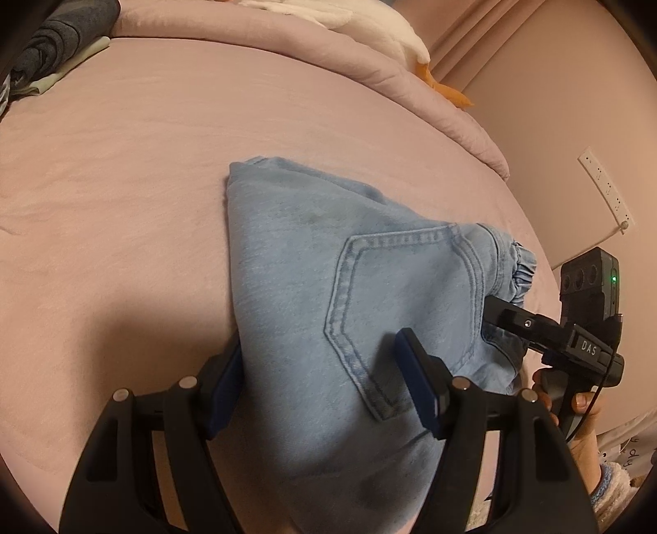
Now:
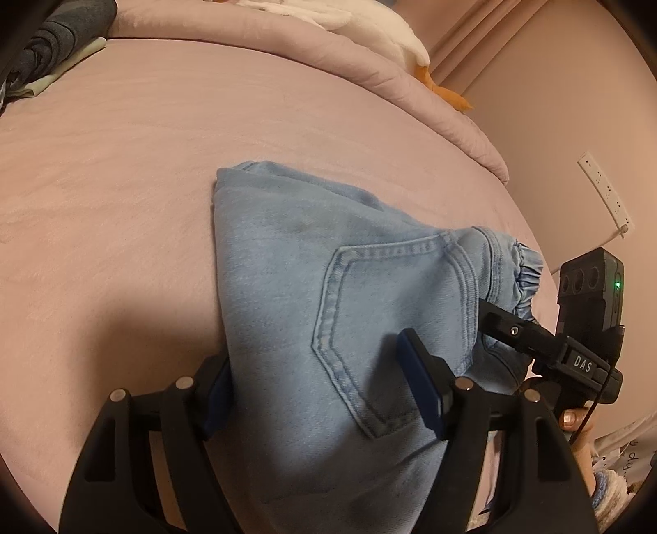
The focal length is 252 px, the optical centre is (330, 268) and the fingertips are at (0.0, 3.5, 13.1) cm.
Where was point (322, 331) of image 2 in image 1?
[334, 316]
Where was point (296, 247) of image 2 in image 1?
[309, 237]
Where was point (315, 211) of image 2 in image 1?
[326, 203]
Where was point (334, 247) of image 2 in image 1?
[345, 236]
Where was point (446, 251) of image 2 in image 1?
[454, 243]
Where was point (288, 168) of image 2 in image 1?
[297, 163]
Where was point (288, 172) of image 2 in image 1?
[298, 168]
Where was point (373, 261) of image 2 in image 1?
[382, 249]
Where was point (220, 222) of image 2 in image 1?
[235, 215]
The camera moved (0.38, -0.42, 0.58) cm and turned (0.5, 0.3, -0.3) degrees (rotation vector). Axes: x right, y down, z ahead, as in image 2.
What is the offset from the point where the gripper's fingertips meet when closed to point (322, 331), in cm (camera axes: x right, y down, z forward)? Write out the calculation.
Same point in image 1: (334, 316)
Lens distortion: small
Without the rotation = (334, 316) rotated by (-0.5, -0.3, 0.3) degrees = (332, 318)
Disparity in y = 318 − 331 = -13 px
Pixels from centre = 318 − 268 = 50 px
Depth = (focal length × move down − pixels from centre × move ahead) / disparity = (252 × (-0.42) − 50 × 0.58) / (-13) = (-105.84 − 29) / (-13) = -134.84 / (-13) = 10.4 cm
Right of the camera = (x − centre x) × depth / focal length = (322 − 330) × 10.4 / 252 = -0.3 cm
Down from the camera = (y − centre y) × depth / focal length = (331 − 268) × 10.4 / 252 = 2.6 cm
Offset = (right, down, depth) − fingertips = (-0.3, 2.6, 10.4) − (0.0, 3.5, 13.1) = (-0.3, -0.9, -2.7) cm
If I closed now, would that point be between the fingertips? maybe
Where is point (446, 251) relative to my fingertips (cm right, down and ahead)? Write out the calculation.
Same point in image 1: (454, 243)
Lens distortion: small
Without the rotation = (454, 243) rotated by (-0.5, -0.3, 0.3) degrees = (452, 246)
Disparity in x = 452 − 446 = 6 px, too small to triangulate
Depth ≈ 14.0 cm
Right of the camera ≈ 7.0 cm
Down from the camera ≈ -1.0 cm
Offset = (right, down, depth) − fingertips = (7.0, -1.0, 14.0) − (0.0, 3.5, 13.1) = (7.0, -4.5, 0.9) cm
If I closed now, would that point be between the fingertips? no
